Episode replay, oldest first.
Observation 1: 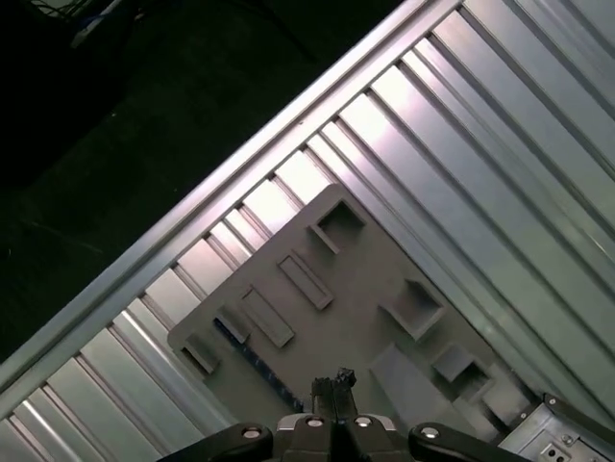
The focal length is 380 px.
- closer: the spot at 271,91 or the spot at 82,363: spot at 82,363
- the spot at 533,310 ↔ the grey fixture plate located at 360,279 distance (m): 0.164
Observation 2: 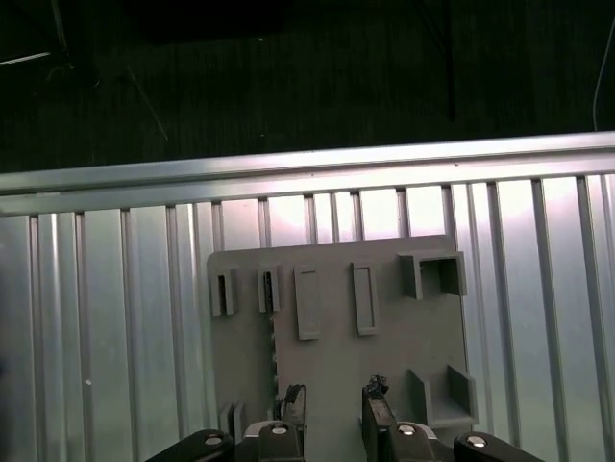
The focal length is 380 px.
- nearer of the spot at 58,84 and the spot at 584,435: spot at 584,435
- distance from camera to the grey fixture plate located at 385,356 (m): 0.314
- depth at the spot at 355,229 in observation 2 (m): 0.326
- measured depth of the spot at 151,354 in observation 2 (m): 0.319
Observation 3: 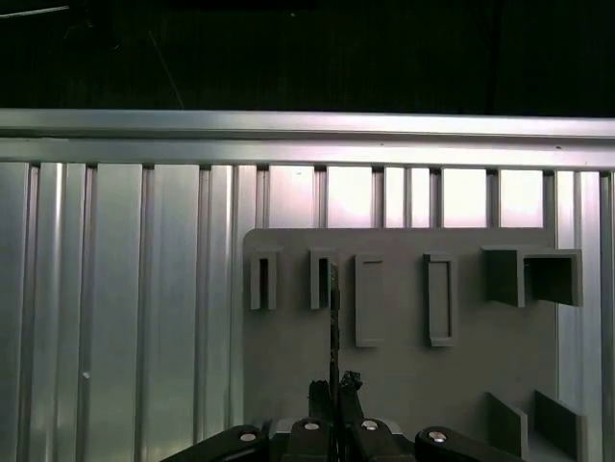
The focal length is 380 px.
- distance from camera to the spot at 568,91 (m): 1.072
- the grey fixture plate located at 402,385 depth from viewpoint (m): 0.251
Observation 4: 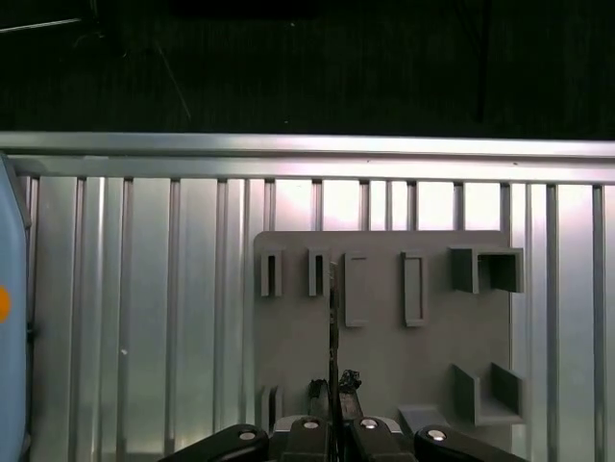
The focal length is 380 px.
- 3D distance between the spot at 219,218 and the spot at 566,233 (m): 0.293
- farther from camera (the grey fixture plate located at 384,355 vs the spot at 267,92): spot at 267,92
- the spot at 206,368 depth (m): 0.314
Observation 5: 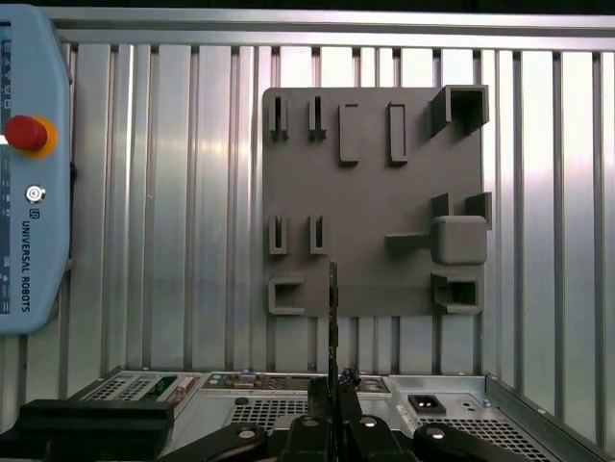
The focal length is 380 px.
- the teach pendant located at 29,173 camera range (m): 0.328
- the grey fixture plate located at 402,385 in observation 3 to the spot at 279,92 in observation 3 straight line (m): 0.955
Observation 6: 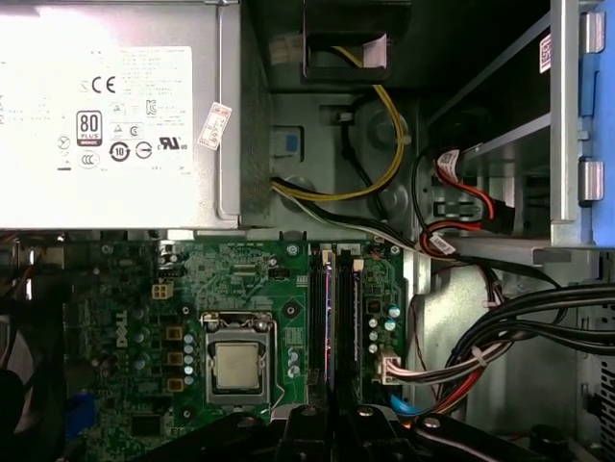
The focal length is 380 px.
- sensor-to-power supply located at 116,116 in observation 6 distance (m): 0.128
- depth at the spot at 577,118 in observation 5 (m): 0.368
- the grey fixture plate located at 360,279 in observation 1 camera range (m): 0.340
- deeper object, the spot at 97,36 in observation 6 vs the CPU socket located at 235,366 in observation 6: CPU socket located at 235,366 in observation 6
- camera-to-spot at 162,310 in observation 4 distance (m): 0.314
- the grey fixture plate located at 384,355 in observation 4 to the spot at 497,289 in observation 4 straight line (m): 0.105
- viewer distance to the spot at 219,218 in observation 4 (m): 0.319
